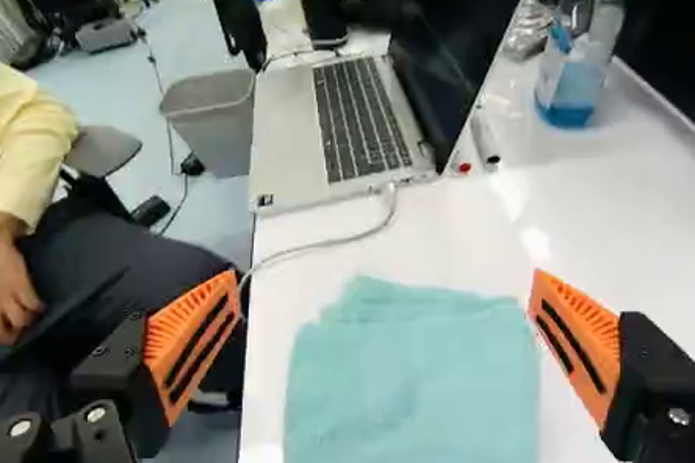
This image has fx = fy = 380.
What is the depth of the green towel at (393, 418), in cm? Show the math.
Actual size ≈ 17.9 cm
Edges: (285, 418), (536, 418)
Size in pixels = 536 − 285 = 251 px
Distance = focal length × actual size / size in pixels = 380 × 17.9 / 251 = 27.1 cm
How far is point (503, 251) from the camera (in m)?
0.368
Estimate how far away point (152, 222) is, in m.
1.482
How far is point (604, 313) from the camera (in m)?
0.140
